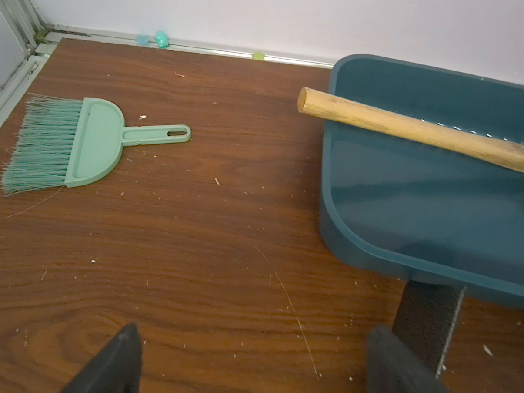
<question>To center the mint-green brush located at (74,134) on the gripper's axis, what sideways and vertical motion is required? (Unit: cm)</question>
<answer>Move the gripper 20.5 cm to the left and 3.6 cm down.</answer>
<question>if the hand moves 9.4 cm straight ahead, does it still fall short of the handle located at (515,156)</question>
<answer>Yes.</answer>
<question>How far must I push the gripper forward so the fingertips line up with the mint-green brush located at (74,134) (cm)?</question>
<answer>Around 25.8 cm to go.</answer>
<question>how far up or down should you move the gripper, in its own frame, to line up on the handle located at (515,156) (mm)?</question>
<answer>The up/down move of the end effector in its own frame that lines it up with the handle located at (515,156) is 44 mm down.</answer>
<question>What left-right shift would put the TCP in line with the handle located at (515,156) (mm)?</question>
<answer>284 mm to the right, roughly.</answer>
